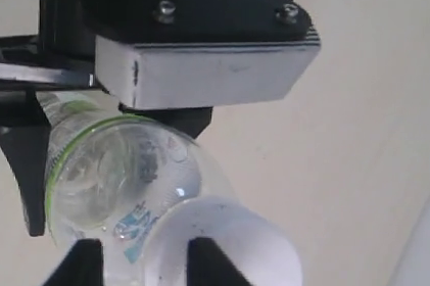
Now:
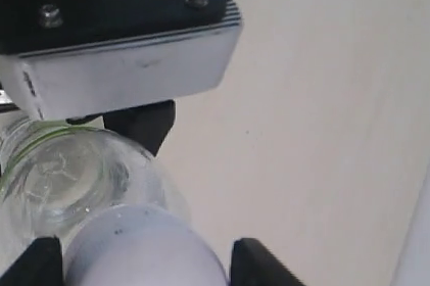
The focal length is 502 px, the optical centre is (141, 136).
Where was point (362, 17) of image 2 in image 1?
[383, 52]
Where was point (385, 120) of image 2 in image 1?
[390, 154]
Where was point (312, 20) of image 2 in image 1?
[336, 48]
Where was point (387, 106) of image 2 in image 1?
[394, 141]
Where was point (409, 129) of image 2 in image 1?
[411, 166]
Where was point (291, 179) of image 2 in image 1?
[294, 197]
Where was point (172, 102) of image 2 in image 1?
[212, 107]
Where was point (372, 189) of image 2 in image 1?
[368, 219]
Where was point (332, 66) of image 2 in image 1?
[349, 95]
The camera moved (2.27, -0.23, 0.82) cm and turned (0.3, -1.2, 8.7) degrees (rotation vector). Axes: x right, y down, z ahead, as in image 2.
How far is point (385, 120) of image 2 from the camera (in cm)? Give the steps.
Same point in image 1: (390, 154)
Lens distortion: small
With the camera's turn undone = (390, 154) rotated by (-0.3, 1.2, -8.7) degrees = (403, 118)
Shift in x = 403 - 385 = 18 px
Pixels from centre = 403 - 141 = 262 px
Depth = (focal length * move right - pixels from centre * move ahead) / shift = (502 * 2.27 - 262 * 0.82) / 18 = (1139.54 - 214.84) / 18 = 924.7 / 18 = 51.4 cm
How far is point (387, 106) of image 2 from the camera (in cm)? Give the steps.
Same point in image 1: (394, 141)
Lens distortion: small
With the camera's turn undone = (394, 141) rotated by (-0.3, 1.2, -8.7) degrees = (405, 104)
Shift in x = 405 - 387 = 18 px
Pixels from centre = 405 - 141 = 264 px
Depth = (focal length * move right - pixels from centre * move ahead) / shift = (502 * 2.27 - 264 * 0.82) / 18 = (1139.54 - 216.48) / 18 = 923.06 / 18 = 51.3 cm
